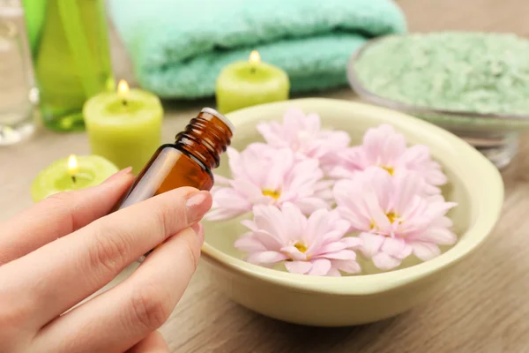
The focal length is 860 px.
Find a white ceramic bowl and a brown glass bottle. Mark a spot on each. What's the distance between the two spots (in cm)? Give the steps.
White ceramic bowl: at (372, 284), depth: about 37.5 cm
Brown glass bottle: at (183, 159), depth: about 38.5 cm
Difference across the image: about 10.0 cm
Depth difference = 38.5 - 37.5 = 1.0 cm
Total distance = sqrt(difference across the image^2 + depth difference^2) = sqrt(10.0^2 + 1.0^2) = 10.0 cm
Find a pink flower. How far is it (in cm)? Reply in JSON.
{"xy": [268, 183], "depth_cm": 45.2}
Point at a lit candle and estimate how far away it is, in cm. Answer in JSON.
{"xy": [124, 125], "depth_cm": 52.7}
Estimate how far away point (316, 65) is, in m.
0.649
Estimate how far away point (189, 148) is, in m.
0.387
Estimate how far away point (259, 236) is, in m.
0.410
